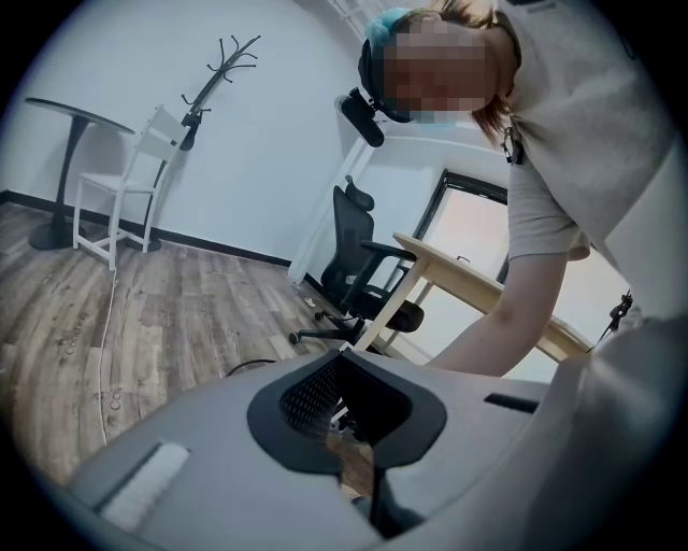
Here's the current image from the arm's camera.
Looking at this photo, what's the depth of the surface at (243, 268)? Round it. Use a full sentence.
In this image, the depth of the surface at (243, 268) is roughly 137cm.
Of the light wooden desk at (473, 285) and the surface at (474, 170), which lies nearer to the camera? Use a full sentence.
Between the surface at (474, 170) and the light wooden desk at (473, 285), the nearer to the camera turns out to be the light wooden desk at (473, 285).
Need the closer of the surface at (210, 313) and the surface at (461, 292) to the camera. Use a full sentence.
Of the surface at (461, 292) and the surface at (210, 313), the one nearer the lens is the surface at (461, 292).
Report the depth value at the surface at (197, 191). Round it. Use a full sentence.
The camera depth at the surface at (197, 191) is 100cm.
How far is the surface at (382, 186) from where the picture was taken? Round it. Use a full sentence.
The camera sees the surface at (382, 186) at a depth of 152cm.
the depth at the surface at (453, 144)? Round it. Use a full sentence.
The estimated depth of the surface at (453, 144) from the camera is 112cm.
